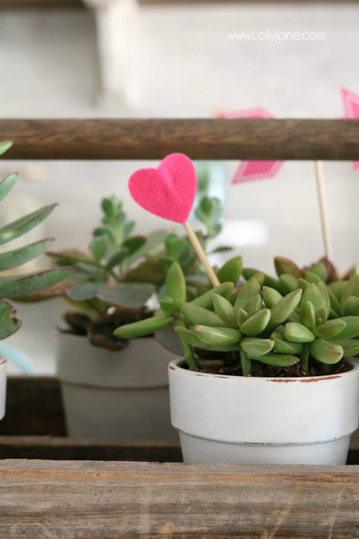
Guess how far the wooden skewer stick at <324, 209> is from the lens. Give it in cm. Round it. about 57 cm
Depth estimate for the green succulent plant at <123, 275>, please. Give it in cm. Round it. about 59 cm
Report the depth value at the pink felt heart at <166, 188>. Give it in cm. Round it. about 43 cm
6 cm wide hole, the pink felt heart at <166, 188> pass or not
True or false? true
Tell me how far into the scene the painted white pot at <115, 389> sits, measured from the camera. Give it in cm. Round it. about 54 cm
